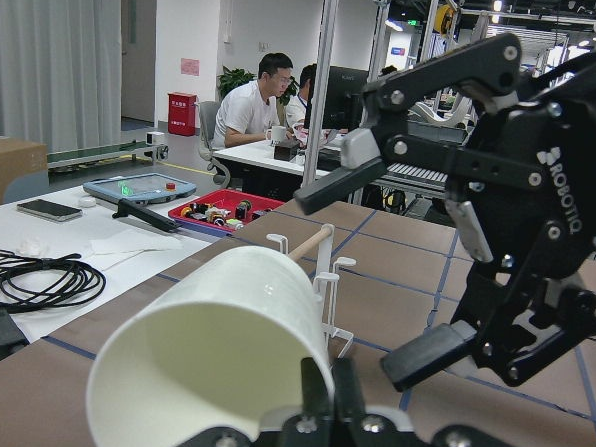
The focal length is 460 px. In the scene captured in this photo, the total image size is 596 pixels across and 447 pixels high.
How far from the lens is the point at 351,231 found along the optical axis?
1.20 m

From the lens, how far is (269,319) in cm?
13.0

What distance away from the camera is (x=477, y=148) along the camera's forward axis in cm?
19.2

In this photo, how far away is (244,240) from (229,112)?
2014mm

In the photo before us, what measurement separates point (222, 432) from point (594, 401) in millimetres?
729

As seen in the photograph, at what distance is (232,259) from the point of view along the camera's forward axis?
169 millimetres

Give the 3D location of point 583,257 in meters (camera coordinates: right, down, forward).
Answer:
(0.125, 0.015, 0.203)

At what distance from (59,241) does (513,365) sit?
43.86 inches

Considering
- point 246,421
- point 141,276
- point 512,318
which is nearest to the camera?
point 246,421

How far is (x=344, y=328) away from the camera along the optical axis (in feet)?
2.48

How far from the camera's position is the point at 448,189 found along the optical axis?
19.6 centimetres

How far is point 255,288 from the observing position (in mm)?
142

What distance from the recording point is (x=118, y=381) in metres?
0.15

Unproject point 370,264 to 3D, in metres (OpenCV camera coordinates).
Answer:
(0.158, 0.090, 1.015)

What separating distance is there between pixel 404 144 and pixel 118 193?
4.348 ft

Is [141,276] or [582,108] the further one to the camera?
[141,276]

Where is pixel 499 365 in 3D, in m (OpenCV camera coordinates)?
(0.091, 0.064, 0.209)

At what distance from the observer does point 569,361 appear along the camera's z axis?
2.438 feet

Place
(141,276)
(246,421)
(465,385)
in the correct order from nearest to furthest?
(246,421), (465,385), (141,276)

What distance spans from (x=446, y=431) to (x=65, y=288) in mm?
915

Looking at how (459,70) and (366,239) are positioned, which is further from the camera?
(366,239)

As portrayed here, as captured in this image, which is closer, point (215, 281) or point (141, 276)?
point (215, 281)

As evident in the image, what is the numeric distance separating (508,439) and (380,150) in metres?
0.53
